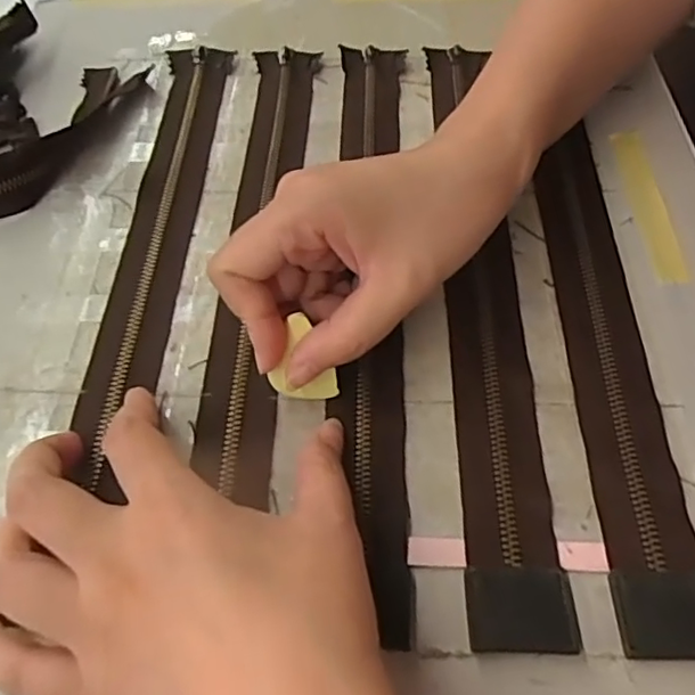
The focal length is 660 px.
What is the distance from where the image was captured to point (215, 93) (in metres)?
0.377

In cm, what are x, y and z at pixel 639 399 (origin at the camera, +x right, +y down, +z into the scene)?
(11.9, 2.0, 27.3)

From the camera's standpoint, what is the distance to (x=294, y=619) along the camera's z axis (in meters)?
0.172

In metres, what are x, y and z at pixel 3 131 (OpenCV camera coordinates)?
(-0.194, -0.123, 0.357)

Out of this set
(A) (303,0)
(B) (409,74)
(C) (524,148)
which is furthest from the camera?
(A) (303,0)

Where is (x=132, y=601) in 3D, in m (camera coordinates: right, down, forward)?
(-0.062, 0.071, 0.194)

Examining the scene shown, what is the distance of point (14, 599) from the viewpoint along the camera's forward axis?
20.7cm

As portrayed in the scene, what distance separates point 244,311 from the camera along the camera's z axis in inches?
9.64

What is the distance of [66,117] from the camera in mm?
367

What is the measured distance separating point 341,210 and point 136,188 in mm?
157

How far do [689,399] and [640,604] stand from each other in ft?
0.283

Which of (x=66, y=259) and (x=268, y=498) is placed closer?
(x=268, y=498)

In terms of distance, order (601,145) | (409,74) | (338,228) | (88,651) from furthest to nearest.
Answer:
(409,74)
(601,145)
(338,228)
(88,651)

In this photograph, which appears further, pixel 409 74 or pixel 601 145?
pixel 409 74

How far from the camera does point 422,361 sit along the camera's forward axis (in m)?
0.284

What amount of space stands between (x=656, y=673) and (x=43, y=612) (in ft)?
0.637

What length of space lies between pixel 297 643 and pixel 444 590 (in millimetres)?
86

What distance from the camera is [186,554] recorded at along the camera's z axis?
0.189 meters

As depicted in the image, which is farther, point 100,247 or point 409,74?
point 409,74

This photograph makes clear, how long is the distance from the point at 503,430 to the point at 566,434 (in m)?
0.025

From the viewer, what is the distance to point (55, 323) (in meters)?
0.300

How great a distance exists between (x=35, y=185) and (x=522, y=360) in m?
0.257

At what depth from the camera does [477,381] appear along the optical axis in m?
0.279
